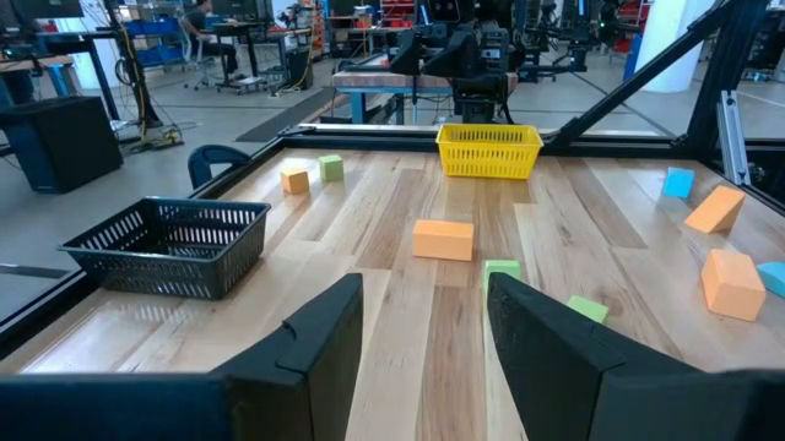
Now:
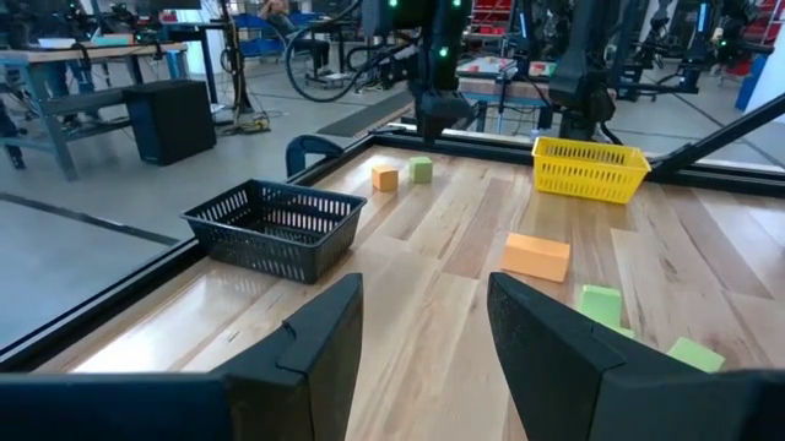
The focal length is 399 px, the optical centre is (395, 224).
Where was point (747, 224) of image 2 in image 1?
[628, 185]
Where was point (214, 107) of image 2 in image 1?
[115, 124]
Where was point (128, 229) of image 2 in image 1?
[22, 270]
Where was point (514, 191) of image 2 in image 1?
[425, 179]
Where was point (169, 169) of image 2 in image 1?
[69, 197]
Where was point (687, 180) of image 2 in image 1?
[578, 151]
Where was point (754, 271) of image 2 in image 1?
[633, 226]
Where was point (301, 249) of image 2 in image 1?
[201, 265]
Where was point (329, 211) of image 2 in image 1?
[233, 221]
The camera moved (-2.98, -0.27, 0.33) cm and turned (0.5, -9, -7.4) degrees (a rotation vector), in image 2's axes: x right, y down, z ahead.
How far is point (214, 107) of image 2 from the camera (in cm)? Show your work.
Same point in image 1: (115, 124)
Lens distortion: small
Corrected for the turn = (115, 124) rotated by (-0.5, 9, 7.4) degrees = (213, 108)
Disparity in x = 213 - 214 = -1 px, too small to triangulate
Depth ~ 466.7 cm
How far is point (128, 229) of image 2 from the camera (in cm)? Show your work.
Same point in image 1: (22, 270)
Lens distortion: small
Corrected for the turn = (22, 270) rotated by (-0.5, 9, 7.4) degrees = (122, 229)
Disparity in x = 122 - 128 = -6 px, too small to triangulate
Depth ~ 251.5 cm
